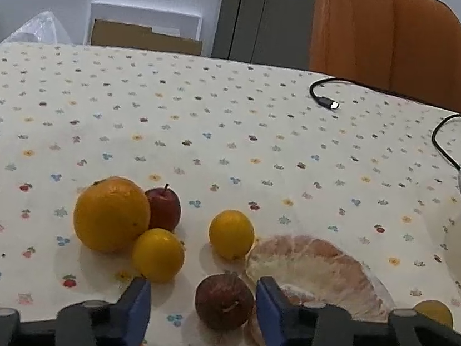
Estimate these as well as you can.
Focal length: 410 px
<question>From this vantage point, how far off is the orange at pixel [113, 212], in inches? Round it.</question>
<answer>Approximately 7 in.</answer>
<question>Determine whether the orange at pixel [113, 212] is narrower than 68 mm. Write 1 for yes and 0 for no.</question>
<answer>1</answer>
